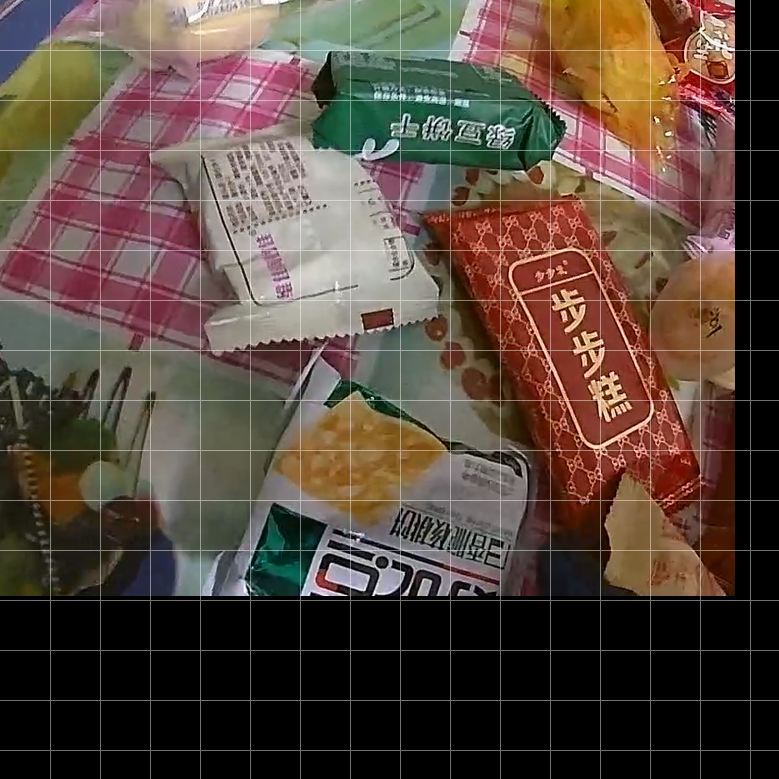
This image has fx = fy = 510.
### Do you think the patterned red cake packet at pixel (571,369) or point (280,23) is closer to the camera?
patterned red cake packet at pixel (571,369)

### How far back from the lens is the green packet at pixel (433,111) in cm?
14.6

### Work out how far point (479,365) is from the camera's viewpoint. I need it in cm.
14.7

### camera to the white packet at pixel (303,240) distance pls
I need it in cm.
13.5

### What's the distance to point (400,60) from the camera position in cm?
16.3

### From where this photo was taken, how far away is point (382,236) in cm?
13.9

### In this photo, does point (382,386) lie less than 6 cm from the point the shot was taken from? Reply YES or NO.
NO

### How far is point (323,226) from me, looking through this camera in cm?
13.8

